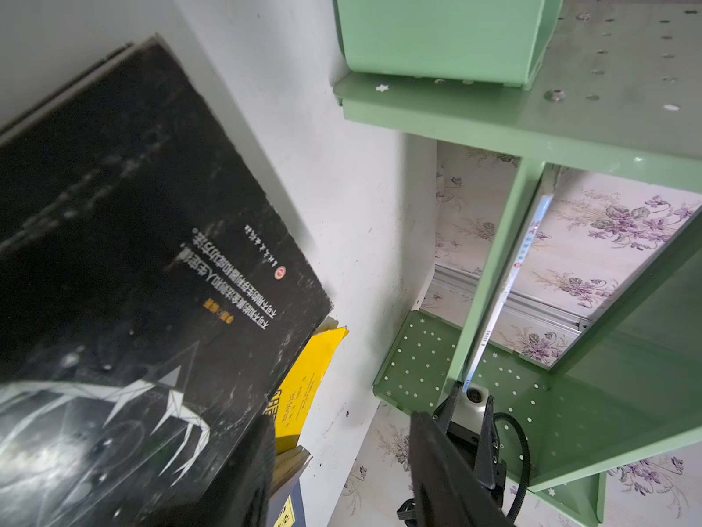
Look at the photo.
Query: Could you tell me how far apart pixel [539, 102] and pixel [477, 70] really are in cm? Round it.
Result: 4
Query: How far do you reckon pixel [683, 268] is from pixel [301, 357] in cm? Round it.
Result: 37
Query: Estimate how far from the lens pixel [539, 102] is. Use cm. Round it.
Result: 15
Query: Is it pixel [477, 70] or pixel [692, 220] that's closer to the camera?
Result: pixel [477, 70]
Query: How much extra depth does pixel [683, 268] have over pixel [95, 194] in cm? Round it.
Result: 22
Query: If you measured straight from pixel [692, 220] to pixel [667, 70] with a ruler, what would you get in cm? Round it.
Result: 23
